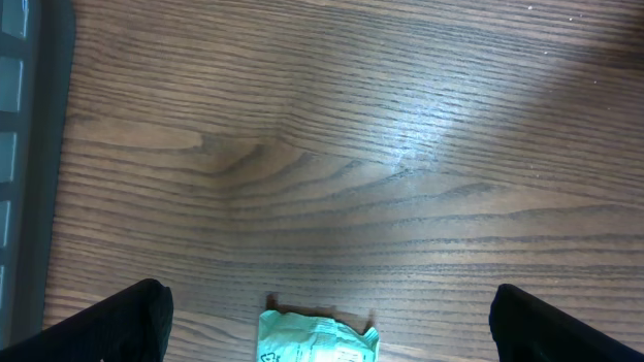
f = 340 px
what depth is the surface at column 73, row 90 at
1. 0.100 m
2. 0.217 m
2.
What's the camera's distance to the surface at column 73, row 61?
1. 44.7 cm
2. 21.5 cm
2.
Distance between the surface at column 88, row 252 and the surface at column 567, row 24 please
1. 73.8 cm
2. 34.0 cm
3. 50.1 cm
2.
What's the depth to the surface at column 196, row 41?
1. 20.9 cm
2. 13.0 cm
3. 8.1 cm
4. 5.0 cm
1.
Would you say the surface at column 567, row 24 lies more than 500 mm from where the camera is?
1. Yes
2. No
2.
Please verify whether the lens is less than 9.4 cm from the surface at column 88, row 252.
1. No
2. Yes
1.
